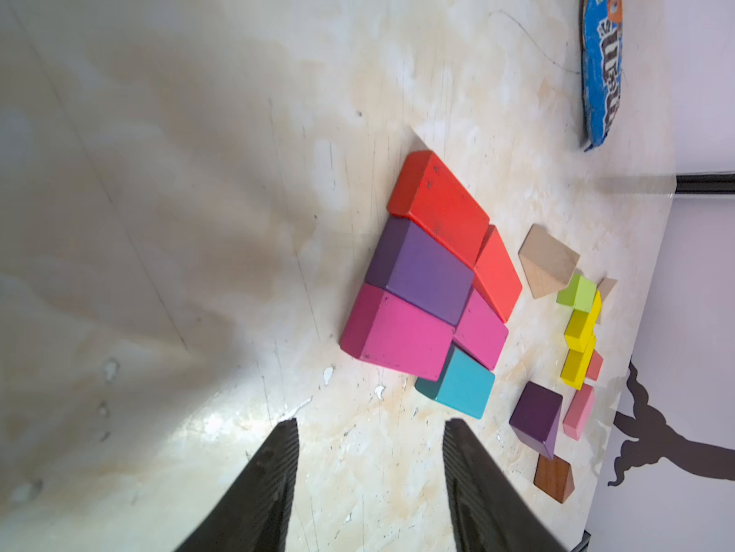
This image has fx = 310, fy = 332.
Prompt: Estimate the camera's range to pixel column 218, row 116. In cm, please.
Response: about 9.0 cm

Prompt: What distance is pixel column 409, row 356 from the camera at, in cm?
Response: about 14.4 cm

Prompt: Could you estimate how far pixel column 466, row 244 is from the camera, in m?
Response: about 0.158 m

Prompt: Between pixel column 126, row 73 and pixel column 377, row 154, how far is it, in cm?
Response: about 8.4 cm

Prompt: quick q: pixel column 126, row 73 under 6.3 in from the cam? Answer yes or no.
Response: yes

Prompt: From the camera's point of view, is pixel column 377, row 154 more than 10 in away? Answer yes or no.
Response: no

